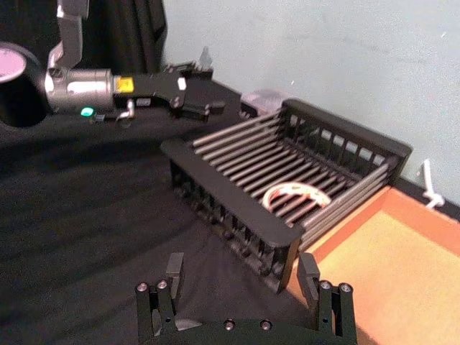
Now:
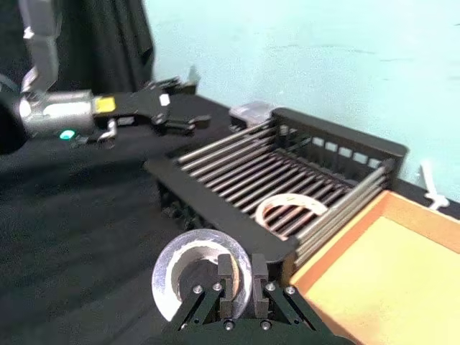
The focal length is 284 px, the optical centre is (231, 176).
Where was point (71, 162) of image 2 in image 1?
[84, 137]
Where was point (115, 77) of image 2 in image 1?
[126, 54]
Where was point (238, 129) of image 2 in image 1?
[247, 115]
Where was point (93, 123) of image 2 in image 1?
[113, 103]
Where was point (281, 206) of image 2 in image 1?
[286, 194]
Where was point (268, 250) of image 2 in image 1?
[276, 234]
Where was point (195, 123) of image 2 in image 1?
[210, 109]
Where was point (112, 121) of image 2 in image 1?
[130, 102]
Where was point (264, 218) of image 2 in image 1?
[270, 204]
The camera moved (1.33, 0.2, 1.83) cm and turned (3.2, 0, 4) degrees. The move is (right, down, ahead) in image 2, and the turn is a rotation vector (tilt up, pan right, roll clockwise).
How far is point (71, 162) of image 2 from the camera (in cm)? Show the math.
In image 1: (84, 137)
Lens distortion: small
With the camera's turn undone = (84, 137) rotated by (-3.2, 0, -4) degrees = (83, 163)
Parallax in x = 83 - 71 = 12 px
Pixels from centre = 83 - 231 = -148 px
Depth = (focal length × move right - pixels from centre × move ahead) / parallax = (284 × 1.33 - (-148) × 1.83) / 12 = (377.72 - (-270.84)) / 12 = 648.56 / 12 = 54.0 cm
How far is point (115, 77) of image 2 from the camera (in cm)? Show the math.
In image 1: (126, 54)
Lens distortion: small
With the camera's turn undone = (126, 54) rotated by (-3.2, 0, -4) degrees = (121, 80)
Parallax in x = 121 - 115 = 6 px, too small to triangulate
Depth by eye ≈ 99.0 cm
